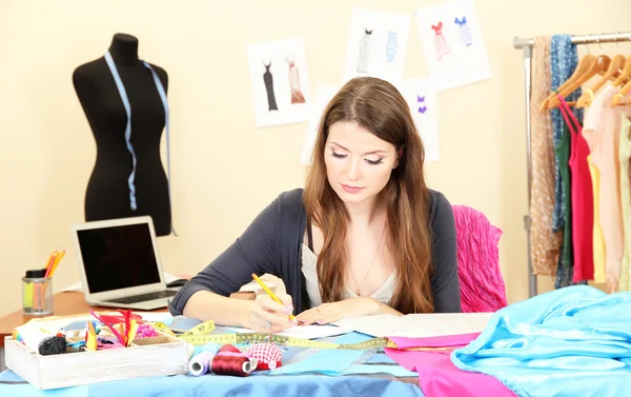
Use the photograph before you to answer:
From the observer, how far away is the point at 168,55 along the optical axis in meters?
4.22

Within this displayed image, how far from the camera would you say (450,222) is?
7.77 feet

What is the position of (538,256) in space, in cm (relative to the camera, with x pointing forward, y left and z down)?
(366, -96, 25)

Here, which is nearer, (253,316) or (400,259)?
(253,316)

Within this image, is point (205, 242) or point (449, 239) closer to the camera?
point (449, 239)

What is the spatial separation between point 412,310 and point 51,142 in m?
2.58

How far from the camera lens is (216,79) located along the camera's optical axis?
4230mm

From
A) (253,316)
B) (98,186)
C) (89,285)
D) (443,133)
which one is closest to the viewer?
(253,316)

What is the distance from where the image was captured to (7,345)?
1566 mm

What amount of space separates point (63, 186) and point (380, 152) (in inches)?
99.5

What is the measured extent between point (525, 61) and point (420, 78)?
0.59 metres

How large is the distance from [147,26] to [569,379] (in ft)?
10.7

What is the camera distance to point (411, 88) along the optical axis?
416 cm

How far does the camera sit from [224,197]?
427 cm

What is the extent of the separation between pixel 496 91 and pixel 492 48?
203 mm

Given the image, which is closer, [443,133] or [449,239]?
[449,239]

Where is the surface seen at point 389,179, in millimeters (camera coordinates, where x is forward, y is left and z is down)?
(2381, -207, -53)

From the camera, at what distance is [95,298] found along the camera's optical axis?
281 centimetres

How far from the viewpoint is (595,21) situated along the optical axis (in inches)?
159

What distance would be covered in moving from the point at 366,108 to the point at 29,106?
2.57 metres

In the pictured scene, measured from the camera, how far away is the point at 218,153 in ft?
13.9

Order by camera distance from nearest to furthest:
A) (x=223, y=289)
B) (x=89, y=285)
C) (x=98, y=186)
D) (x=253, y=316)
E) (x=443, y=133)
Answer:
(x=253, y=316) < (x=223, y=289) < (x=89, y=285) < (x=98, y=186) < (x=443, y=133)

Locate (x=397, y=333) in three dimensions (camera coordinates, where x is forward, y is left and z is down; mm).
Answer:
(1749, -167, 275)
